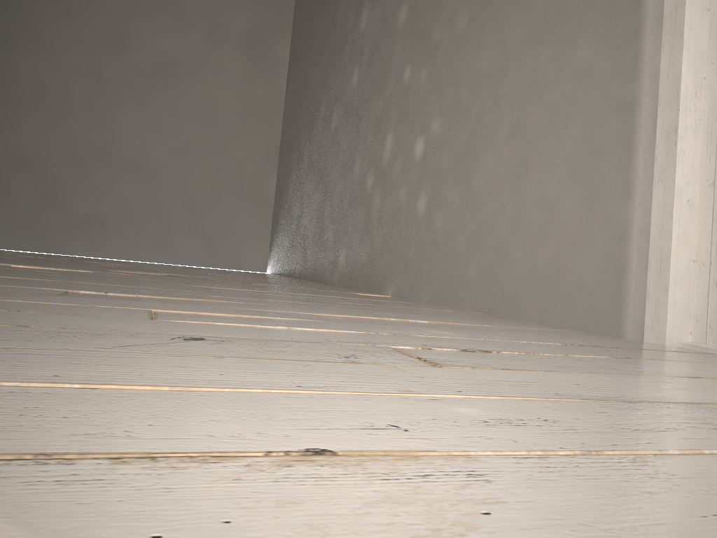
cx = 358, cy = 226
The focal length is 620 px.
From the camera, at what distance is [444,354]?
83 centimetres

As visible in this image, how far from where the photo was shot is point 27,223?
4.97 meters

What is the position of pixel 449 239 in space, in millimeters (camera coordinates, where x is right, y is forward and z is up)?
(331, 2246, -48)

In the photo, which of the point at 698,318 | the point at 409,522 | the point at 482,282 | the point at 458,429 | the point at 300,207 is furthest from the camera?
the point at 300,207

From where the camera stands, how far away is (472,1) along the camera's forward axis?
2.29 meters

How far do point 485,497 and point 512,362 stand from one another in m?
0.54

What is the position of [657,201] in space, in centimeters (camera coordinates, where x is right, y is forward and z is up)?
(68, 140, 6)

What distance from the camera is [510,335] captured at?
1.22m

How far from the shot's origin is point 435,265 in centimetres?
234

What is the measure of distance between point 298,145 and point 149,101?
1451 mm

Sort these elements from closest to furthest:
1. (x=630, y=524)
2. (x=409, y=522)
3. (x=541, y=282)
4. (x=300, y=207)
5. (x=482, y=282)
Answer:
(x=409, y=522) → (x=630, y=524) → (x=541, y=282) → (x=482, y=282) → (x=300, y=207)

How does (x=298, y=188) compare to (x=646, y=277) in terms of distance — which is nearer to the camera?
(x=646, y=277)

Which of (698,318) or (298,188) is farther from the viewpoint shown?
(298,188)

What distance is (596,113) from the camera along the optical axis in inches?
61.5

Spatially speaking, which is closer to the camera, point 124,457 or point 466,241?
point 124,457

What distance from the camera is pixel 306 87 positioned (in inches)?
191

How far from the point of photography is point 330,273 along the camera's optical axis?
11.9 feet

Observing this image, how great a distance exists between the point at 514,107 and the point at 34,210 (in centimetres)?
435

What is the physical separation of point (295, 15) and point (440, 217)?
154 inches

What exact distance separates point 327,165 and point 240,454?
3.70 metres

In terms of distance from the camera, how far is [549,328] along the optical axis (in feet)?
5.07

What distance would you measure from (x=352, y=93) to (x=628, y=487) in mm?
3431

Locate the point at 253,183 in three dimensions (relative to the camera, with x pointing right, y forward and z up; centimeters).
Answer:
(-95, 556, 39)
